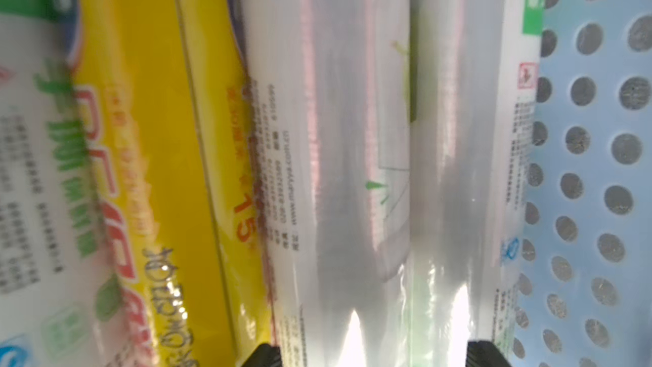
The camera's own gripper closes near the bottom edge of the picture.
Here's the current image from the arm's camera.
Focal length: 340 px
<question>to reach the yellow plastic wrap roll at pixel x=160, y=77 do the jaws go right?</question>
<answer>no</answer>
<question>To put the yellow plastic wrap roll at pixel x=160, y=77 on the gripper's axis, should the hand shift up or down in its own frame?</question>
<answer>Up.</answer>
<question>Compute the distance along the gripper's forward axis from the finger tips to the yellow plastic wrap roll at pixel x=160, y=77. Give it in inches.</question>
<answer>0.6 in forward.</answer>
